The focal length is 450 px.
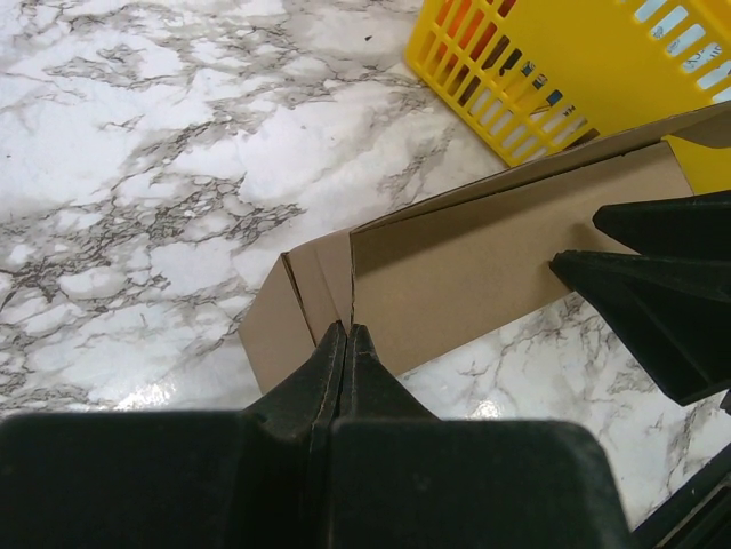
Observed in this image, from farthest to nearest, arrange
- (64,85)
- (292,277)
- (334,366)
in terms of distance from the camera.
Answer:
(64,85) > (292,277) > (334,366)

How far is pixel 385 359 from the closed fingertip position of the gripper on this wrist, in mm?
33

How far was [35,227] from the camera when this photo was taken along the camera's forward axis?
0.306 metres

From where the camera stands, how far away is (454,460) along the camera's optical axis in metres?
0.031

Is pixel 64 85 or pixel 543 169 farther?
pixel 64 85

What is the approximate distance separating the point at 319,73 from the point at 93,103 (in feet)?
0.640

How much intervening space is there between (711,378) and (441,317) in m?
0.106

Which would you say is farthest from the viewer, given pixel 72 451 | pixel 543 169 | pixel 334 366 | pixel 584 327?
pixel 584 327

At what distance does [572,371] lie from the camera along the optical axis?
43.2 centimetres

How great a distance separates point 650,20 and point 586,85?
63 mm

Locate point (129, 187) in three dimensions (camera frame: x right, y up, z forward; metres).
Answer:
(-0.180, 0.070, 0.335)

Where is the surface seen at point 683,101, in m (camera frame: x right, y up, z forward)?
(0.222, 0.126, 0.311)

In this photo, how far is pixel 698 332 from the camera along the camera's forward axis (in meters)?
0.173

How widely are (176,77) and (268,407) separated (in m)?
0.380

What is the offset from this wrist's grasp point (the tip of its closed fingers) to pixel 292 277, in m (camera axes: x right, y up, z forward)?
(-0.025, 0.020, 0.036)

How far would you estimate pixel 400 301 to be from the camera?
184 millimetres

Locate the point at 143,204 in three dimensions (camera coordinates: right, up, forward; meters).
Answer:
(-0.170, 0.057, 0.336)

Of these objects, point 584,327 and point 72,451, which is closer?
point 72,451

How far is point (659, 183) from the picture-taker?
263 mm

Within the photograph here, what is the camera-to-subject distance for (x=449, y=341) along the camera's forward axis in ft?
0.616

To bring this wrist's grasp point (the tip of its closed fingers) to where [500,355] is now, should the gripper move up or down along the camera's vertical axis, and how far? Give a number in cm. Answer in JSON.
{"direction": "down", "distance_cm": 5.0}

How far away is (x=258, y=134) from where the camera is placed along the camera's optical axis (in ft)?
1.264

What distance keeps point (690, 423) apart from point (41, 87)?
66.9cm

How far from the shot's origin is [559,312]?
17.53 inches

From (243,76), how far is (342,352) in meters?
0.359

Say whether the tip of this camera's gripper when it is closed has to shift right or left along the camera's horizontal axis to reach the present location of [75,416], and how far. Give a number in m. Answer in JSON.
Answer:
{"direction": "left", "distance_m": 0.016}

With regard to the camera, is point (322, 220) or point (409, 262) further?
point (322, 220)
